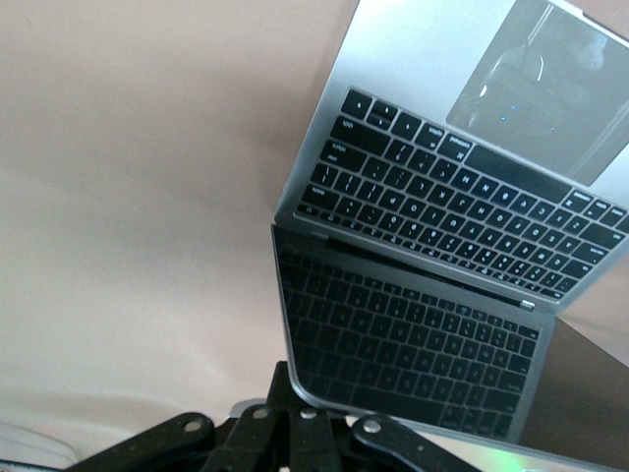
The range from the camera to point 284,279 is 0.221 meters.
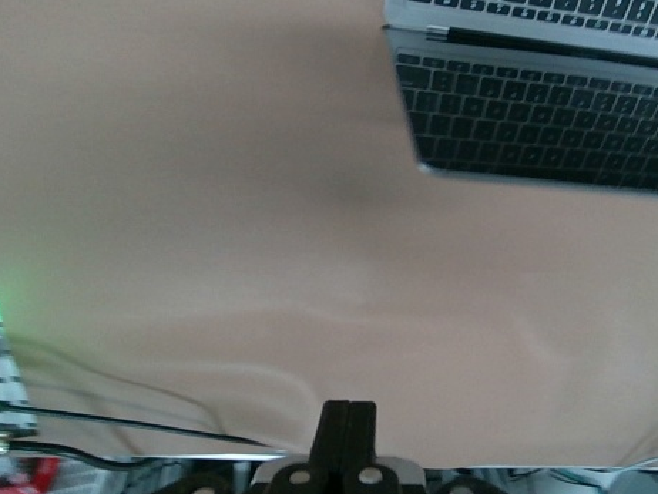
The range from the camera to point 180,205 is 0.471 meters.
